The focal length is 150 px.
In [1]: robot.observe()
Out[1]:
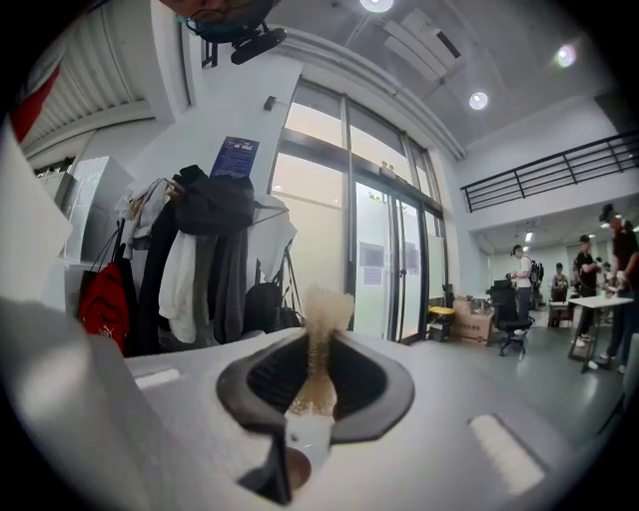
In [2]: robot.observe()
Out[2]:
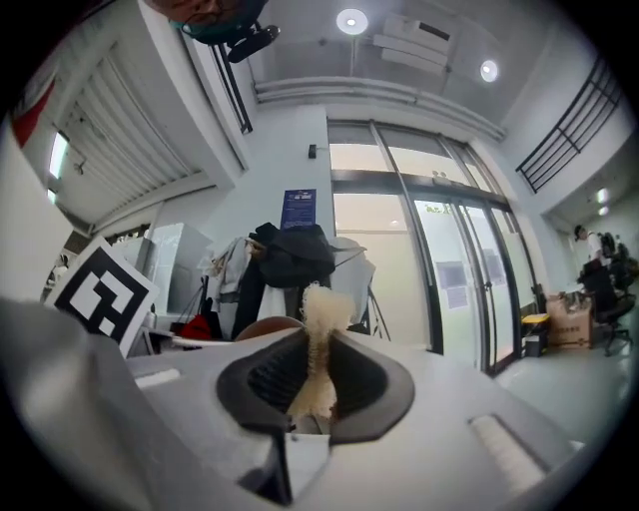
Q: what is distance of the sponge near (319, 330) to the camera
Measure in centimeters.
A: 10
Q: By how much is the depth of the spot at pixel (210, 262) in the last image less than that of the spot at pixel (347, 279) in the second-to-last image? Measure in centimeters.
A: 84
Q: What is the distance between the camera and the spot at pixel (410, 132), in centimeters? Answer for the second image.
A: 248
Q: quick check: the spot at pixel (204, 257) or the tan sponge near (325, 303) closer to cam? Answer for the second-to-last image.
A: tan sponge near (325, 303)
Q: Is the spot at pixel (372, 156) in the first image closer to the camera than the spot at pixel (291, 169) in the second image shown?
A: Nope
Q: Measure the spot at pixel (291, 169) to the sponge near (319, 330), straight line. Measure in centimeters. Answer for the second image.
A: 171
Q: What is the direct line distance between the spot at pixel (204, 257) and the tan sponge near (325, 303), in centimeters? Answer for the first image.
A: 93
